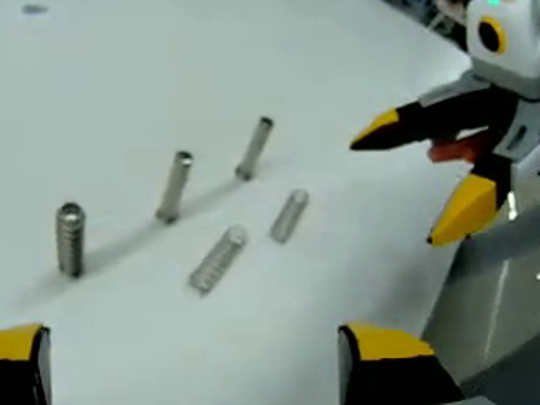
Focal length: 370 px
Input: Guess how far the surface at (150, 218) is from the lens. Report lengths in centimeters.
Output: 24.8
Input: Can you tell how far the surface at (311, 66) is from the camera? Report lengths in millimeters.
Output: 545
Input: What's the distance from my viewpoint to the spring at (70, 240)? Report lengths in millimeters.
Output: 168
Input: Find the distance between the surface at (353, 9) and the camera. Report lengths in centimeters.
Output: 105.3
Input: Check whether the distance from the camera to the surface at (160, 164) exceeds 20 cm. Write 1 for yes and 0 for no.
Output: 1
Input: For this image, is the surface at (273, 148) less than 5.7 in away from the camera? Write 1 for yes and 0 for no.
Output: 0
